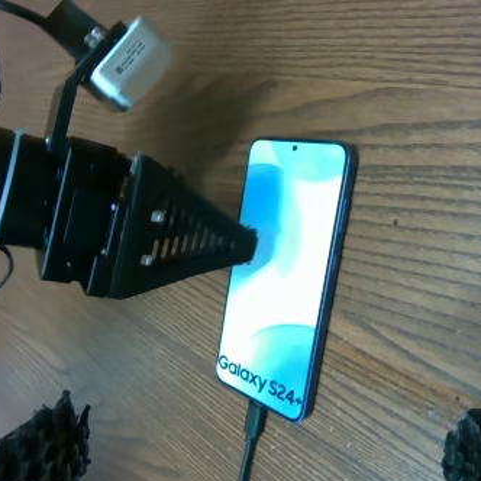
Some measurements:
> Gripper-to-phone located at [299, 168] alignment offset, please.
Move 1 cm to the right and 1 cm up to align with the phone located at [299, 168].
> would 40 cm of forward travel leave the gripper short of the phone located at [299, 168]
Answer yes or no.
No.
